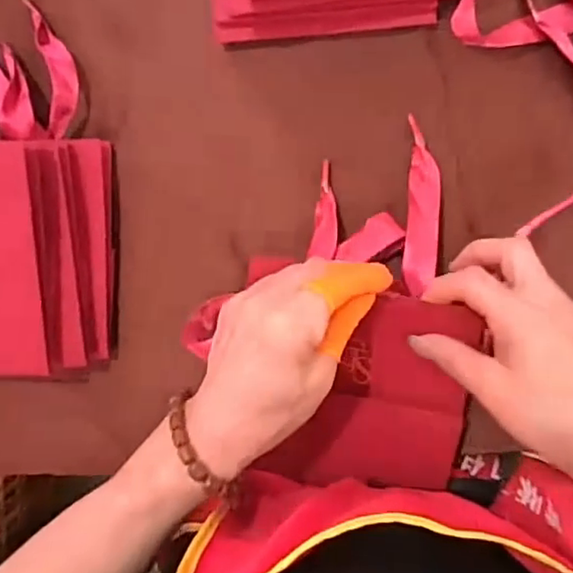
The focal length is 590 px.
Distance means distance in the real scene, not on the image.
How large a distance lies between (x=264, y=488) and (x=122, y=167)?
0.746 ft

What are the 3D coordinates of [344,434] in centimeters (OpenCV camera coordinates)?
(3.7, 9.1, 37.4)

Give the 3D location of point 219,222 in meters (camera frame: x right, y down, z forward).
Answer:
(-0.045, -0.045, 0.409)

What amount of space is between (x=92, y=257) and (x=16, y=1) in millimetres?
183

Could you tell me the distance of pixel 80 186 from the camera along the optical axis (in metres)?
0.367

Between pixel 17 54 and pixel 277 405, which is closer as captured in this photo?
pixel 277 405

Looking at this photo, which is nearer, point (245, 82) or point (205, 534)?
point (205, 534)

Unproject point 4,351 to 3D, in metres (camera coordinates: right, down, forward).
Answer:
(-0.167, 0.037, 0.370)

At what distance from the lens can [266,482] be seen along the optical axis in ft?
1.289

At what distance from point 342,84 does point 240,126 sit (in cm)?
7.4

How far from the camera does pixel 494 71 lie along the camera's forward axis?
0.357m

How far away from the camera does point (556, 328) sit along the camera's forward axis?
28.3 cm

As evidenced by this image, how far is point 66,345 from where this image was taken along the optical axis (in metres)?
0.372

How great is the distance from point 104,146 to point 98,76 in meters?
0.051

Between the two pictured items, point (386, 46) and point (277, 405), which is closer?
point (277, 405)

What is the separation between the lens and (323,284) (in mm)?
293

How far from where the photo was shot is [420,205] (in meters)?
0.354

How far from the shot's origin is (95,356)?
15.15 inches

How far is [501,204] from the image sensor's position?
36.6cm

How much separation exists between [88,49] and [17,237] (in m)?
0.134

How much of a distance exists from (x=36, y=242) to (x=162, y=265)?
8.3 cm
